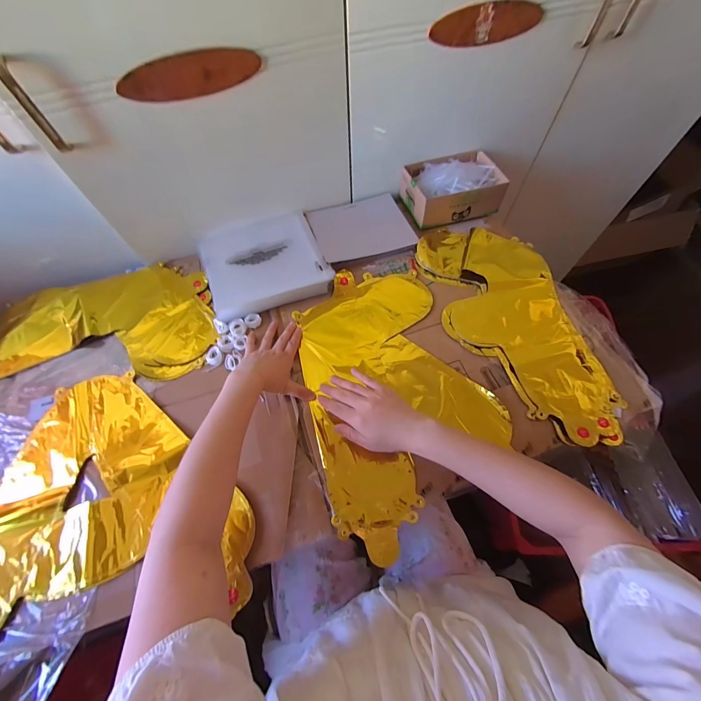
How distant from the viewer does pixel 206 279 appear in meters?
0.60

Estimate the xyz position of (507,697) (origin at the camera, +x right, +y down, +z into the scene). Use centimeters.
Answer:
(10.9, 24.2, 21.4)

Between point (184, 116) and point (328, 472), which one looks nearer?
point (328, 472)

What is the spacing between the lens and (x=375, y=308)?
0.56m

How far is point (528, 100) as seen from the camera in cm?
67.6

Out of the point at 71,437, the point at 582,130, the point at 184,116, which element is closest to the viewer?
the point at 71,437

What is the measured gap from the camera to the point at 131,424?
46.5 centimetres

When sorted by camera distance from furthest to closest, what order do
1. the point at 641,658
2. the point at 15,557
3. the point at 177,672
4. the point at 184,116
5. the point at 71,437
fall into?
the point at 184,116 → the point at 71,437 → the point at 15,557 → the point at 641,658 → the point at 177,672

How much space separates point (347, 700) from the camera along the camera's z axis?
225 mm

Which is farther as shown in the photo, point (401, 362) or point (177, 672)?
point (401, 362)

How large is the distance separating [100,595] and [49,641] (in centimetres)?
6.3

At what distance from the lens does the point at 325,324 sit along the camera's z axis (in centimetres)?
55.1

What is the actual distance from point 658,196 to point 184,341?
1.89 meters

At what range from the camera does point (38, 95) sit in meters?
0.39

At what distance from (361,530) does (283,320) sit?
1.182ft

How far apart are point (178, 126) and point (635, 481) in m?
1.14

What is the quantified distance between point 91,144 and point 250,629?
0.86 meters

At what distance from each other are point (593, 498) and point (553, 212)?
1225 mm

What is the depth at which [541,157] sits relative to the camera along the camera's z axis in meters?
1.12

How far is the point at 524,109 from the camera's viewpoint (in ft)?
2.27

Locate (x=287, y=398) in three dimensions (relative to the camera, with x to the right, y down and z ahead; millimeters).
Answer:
(-100, 76, 488)

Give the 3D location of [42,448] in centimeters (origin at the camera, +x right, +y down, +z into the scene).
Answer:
(-45.8, 14.6, 45.8)

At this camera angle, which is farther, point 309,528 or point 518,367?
point 518,367
